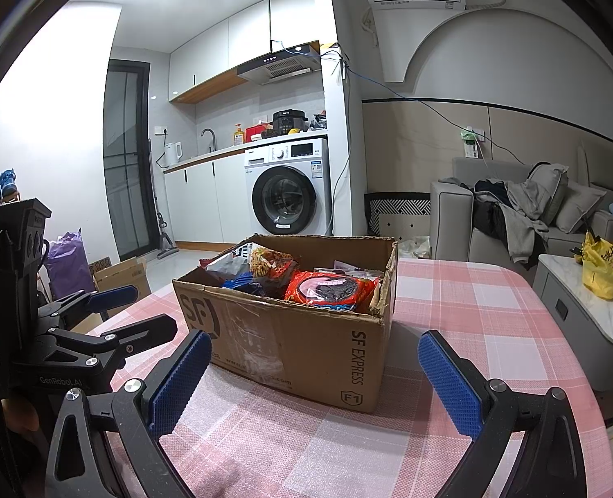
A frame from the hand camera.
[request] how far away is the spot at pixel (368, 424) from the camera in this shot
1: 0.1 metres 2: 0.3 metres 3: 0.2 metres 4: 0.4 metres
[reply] 3: 0.2 metres
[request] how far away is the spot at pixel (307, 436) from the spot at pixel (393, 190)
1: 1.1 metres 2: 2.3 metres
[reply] 2: 2.3 metres
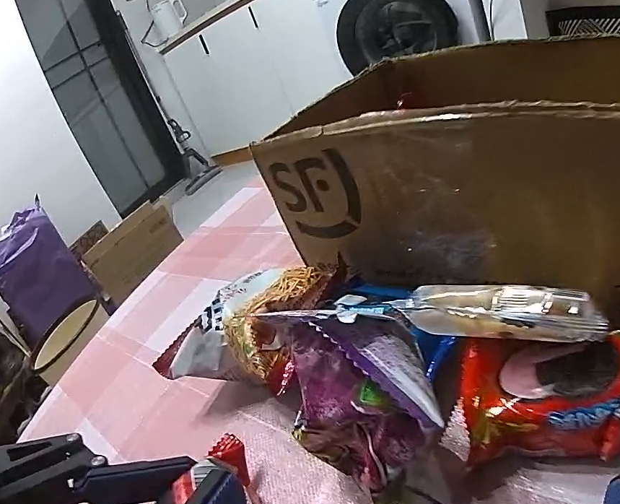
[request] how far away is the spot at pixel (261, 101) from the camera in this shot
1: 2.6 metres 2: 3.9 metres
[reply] 1: 2.6 metres
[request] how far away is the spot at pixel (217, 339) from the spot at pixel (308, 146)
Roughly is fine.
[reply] 0.1 metres
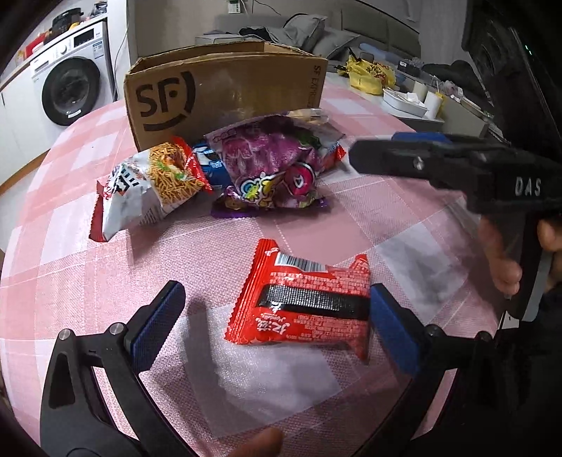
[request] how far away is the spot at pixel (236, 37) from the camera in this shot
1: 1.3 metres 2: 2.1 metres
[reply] 1: 1.3 metres
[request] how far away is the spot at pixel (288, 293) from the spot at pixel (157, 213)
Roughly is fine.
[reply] 0.1 metres
